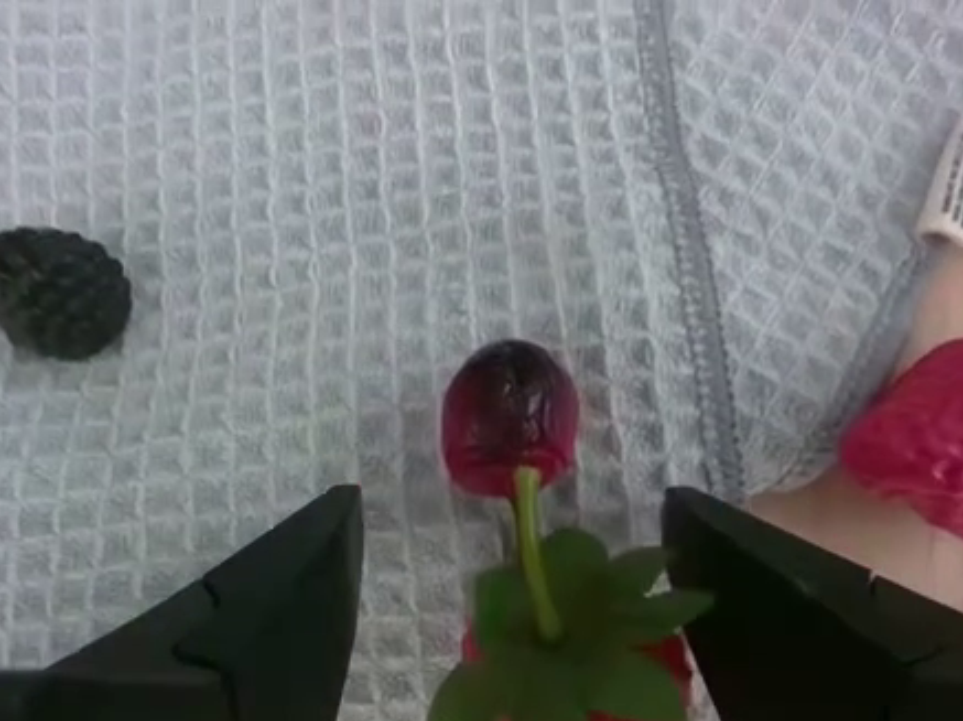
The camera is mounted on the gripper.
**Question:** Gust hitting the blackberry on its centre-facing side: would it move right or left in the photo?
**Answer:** left

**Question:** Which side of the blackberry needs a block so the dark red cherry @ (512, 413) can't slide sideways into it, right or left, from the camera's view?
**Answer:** right

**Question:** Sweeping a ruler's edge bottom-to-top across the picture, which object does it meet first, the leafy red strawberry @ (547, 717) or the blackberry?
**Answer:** the leafy red strawberry

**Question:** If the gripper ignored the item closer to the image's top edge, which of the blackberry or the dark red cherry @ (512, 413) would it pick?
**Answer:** the dark red cherry

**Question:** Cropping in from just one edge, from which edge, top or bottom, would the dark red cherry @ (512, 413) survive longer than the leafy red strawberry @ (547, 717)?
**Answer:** bottom

